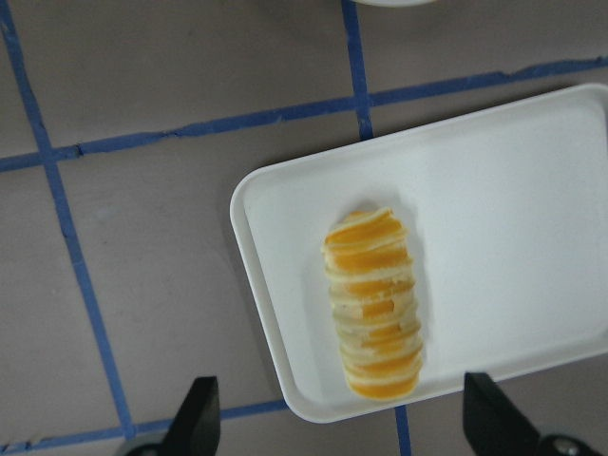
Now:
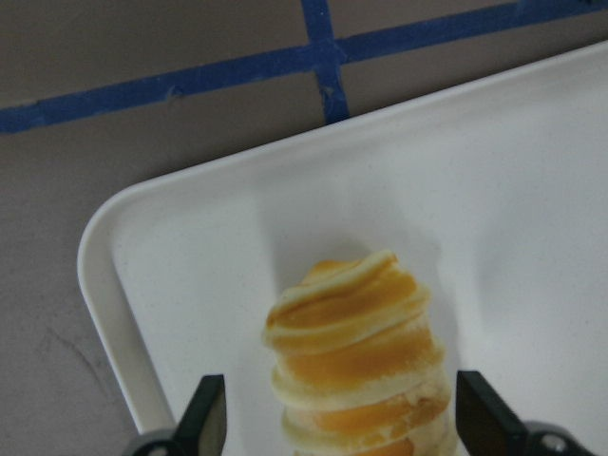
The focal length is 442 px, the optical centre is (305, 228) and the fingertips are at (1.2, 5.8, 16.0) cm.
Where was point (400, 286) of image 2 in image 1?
[393, 225]
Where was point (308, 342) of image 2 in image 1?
[346, 249]
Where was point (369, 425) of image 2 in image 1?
[373, 291]
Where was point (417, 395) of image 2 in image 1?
[397, 279]
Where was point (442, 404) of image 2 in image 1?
[410, 285]
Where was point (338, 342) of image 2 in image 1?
[360, 250]
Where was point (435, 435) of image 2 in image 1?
[405, 299]
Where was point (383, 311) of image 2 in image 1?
[383, 237]
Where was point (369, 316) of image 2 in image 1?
[376, 239]
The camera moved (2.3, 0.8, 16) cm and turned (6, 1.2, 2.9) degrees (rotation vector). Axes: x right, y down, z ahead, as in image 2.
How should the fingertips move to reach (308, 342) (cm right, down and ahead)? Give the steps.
Same point in image 1: (346, 249)
Lens distortion: small
With the camera's turn undone = (346, 249) rotated by (-6, -1.2, -2.9) degrees = (339, 294)
Disparity in y = 294 - 342 = -48 px
Pixels from centre = 294 - 228 = 66 px
Depth = (focal length × move down - pixels from centre × move ahead) / disparity = (442 × 0.8 - 66 × 16) / (-48) = (353.6 - 1056) / (-48) = -702.4 / (-48) = 14.6 cm
Right of the camera = (x - centre x) × depth / focal length = (308 - 305) × 14.6 / 442 = 0.1 cm
Down from the camera = (y - centre y) × depth / focal length = (342 - 228) × 14.6 / 442 = 3.8 cm
Offset = (right, down, depth) - fingertips = (0.1, 3.8, 14.6) - (1.2, 5.8, 16.0) = (-1.1, -2.0, -1.4) cm
If I closed now, would that point be between the fingertips? no
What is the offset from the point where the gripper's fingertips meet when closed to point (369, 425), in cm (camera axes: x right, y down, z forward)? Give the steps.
Same point in image 1: (373, 291)
Lens distortion: small
With the camera's turn undone = (373, 291) rotated by (-6, -1.2, -2.9) degrees = (369, 335)
Disparity in y = 335 - 425 = -90 px
Pixels from centre = 335 - 228 = 107 px
Depth = (focal length × move down - pixels from centre × move ahead) / disparity = (442 × 0.8 - 107 × 16) / (-90) = (353.6 - 1712) / (-90) = -1358.4 / (-90) = 15.1 cm
Right of the camera = (x - centre x) × depth / focal length = (369 - 305) × 15.1 / 442 = 2.2 cm
Down from the camera = (y - centre y) × depth / focal length = (425 - 228) × 15.1 / 442 = 6.7 cm
Offset = (right, down, depth) - fingertips = (2.2, 6.7, 15.1) - (1.2, 5.8, 16.0) = (1.0, 0.9, -0.9) cm
If I closed now, would that point be between the fingertips? yes
